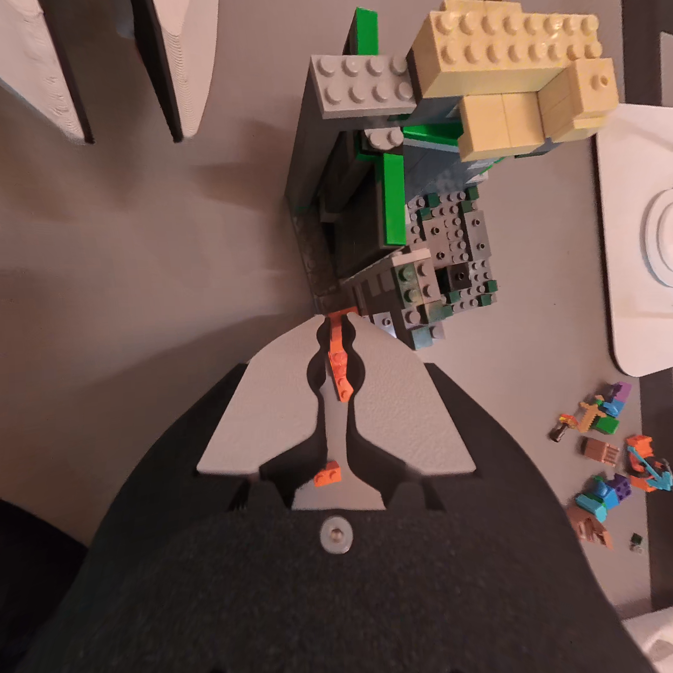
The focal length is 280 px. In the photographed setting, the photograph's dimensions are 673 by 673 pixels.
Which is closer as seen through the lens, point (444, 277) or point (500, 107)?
point (500, 107)

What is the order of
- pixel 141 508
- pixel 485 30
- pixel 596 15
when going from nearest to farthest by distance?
pixel 141 508, pixel 485 30, pixel 596 15

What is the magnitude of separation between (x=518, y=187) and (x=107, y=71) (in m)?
0.259

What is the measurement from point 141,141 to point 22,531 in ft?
0.630

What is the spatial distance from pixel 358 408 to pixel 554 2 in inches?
13.58

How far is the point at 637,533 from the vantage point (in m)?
0.257

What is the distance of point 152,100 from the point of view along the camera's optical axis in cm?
14.5

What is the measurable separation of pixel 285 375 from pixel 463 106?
0.353 ft

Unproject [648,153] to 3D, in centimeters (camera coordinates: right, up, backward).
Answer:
(26.7, 15.7, -24.2)

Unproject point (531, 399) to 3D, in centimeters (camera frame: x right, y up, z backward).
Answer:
(15.1, -4.8, -21.9)

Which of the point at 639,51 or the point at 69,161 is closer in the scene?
the point at 69,161

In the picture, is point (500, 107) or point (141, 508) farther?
point (500, 107)

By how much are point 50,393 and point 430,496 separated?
0.175 meters

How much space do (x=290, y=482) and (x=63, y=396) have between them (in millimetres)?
138

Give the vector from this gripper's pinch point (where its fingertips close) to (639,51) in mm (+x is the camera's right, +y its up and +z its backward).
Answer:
(259, 236, -97)

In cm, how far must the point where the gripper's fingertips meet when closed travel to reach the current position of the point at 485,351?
12.7

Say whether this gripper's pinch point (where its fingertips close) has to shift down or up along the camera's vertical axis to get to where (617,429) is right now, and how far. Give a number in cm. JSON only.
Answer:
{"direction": "down", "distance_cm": 9.0}

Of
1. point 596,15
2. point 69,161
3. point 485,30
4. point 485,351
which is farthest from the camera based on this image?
point 596,15

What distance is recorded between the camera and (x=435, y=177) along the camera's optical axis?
0.454 feet

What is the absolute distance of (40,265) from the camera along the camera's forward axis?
0.437 feet

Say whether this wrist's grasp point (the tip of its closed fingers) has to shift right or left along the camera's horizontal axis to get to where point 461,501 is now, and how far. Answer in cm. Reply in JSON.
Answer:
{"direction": "right", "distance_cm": 2.6}

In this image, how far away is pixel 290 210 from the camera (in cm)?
16.2

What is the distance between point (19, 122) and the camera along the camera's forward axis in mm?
130

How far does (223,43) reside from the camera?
153 millimetres

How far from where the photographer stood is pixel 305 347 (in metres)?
0.104

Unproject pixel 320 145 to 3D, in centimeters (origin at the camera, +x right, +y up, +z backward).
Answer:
(-0.6, 7.0, -10.4)

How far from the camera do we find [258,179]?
0.160m
